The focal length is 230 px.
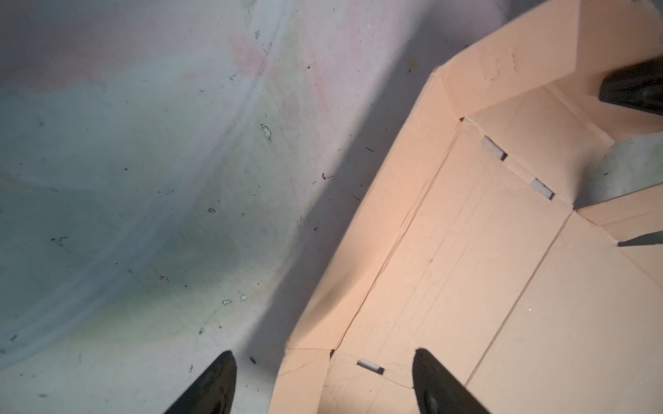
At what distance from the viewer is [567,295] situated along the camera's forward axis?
165mm

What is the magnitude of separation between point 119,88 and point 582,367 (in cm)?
34.3

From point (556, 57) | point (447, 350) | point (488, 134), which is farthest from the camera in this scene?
point (447, 350)

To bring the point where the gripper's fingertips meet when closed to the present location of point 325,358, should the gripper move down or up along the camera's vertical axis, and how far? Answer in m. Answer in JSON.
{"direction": "down", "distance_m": 0.025}

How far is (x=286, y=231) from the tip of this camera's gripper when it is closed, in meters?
0.063

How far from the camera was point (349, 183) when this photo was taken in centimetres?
13.1

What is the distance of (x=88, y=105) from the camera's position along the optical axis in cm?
10.8

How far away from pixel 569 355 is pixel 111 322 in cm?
30.6

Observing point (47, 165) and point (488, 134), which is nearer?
point (47, 165)

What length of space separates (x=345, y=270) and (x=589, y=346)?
0.206 meters

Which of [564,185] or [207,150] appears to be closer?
[207,150]

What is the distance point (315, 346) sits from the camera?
0.135 meters

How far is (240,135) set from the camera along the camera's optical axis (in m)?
0.119

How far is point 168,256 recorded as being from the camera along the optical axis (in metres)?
0.123

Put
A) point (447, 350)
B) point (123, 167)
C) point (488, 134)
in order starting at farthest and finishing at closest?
point (447, 350) > point (488, 134) > point (123, 167)

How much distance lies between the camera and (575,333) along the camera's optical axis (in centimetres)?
17.1

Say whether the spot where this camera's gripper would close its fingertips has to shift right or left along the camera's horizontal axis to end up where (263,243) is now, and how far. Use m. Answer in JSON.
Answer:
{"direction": "left", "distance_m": 0.032}

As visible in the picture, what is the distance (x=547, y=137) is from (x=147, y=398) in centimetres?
28.0

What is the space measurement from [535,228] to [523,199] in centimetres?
2.2

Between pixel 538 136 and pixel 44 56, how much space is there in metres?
0.259

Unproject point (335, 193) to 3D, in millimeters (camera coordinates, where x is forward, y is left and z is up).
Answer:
(131, -7, 17)

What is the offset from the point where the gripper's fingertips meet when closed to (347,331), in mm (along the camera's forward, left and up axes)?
(50, -16, -10)

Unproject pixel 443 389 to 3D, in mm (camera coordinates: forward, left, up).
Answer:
(70, -37, -46)

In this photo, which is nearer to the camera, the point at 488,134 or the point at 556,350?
the point at 488,134

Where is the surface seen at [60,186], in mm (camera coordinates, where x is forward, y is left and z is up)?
(111, 126, 19)

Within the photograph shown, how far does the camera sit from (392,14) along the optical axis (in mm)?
120

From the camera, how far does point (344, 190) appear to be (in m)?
0.131
